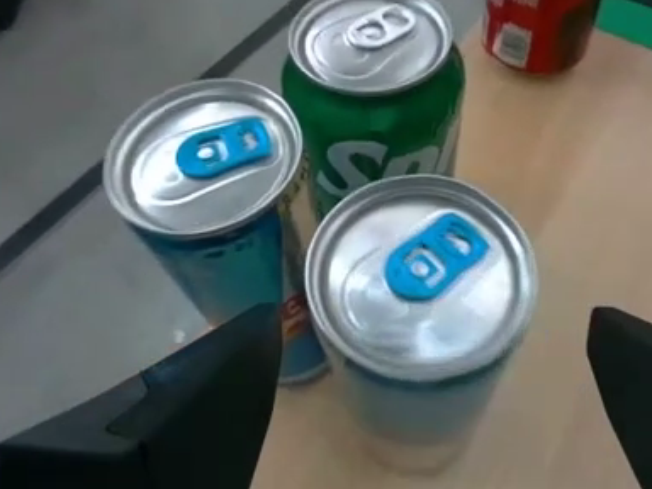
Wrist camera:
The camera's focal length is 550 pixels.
The separation between the fingertips and the blue-and-silver Red Bull can seen at (421,267) measures 18 mm.
The separation between the fingertips and the green Sprite can seen at (372,80) measures 90 mm.
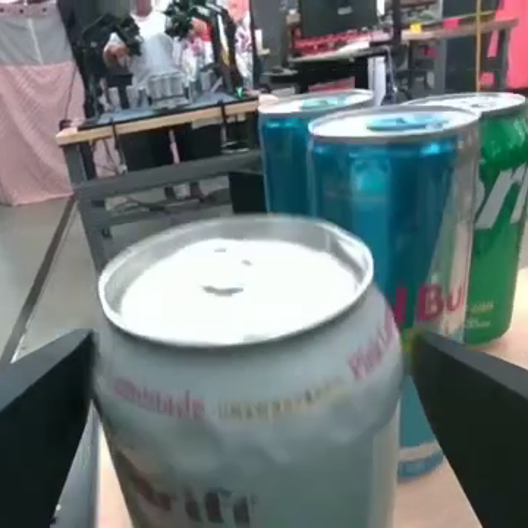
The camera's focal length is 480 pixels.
The separation between the fingertips and the blue-and-silver Red Bull can seen at (392,153) measures 71 mm.
The separation between the fingertips and the white can seen at (253,368) measures 32 mm.
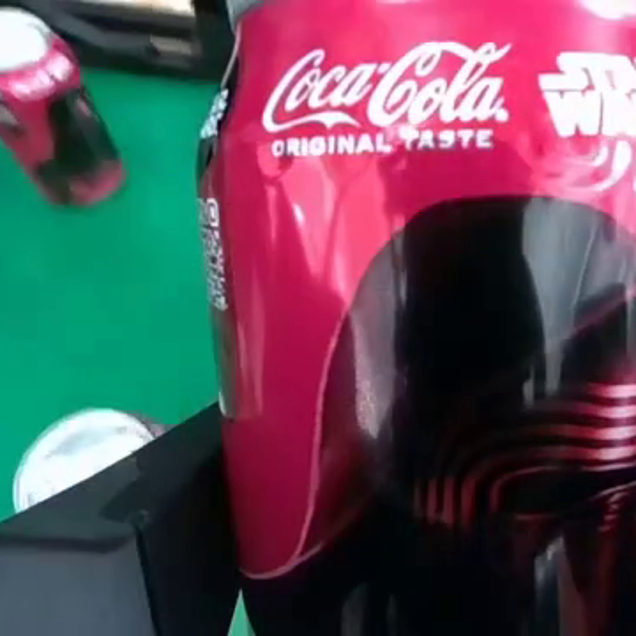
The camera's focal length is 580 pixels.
The separation between the fingertips and the red cola can seen at (18,64) measures 377 mm.
